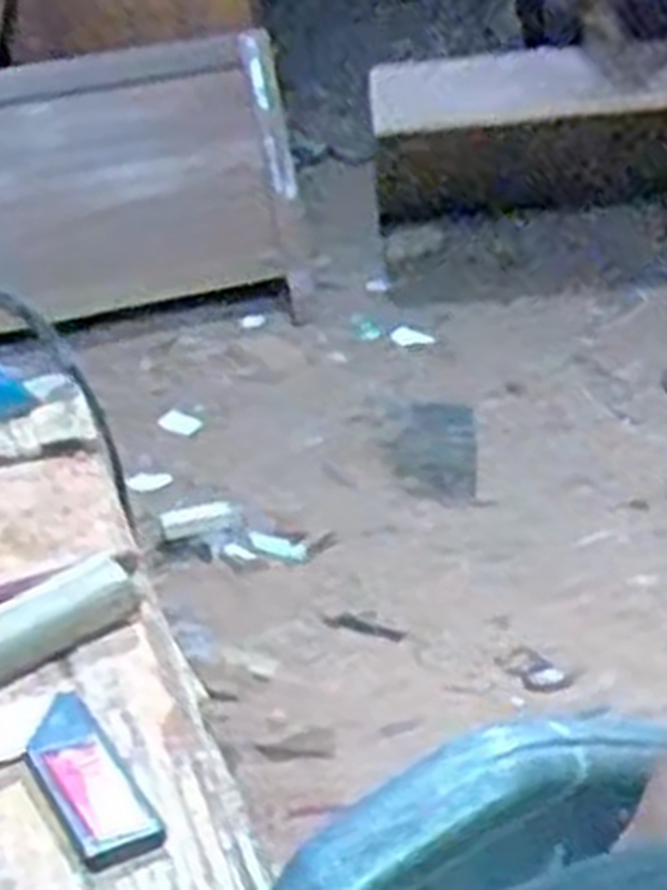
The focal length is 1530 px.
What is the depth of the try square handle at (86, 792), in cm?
78.3
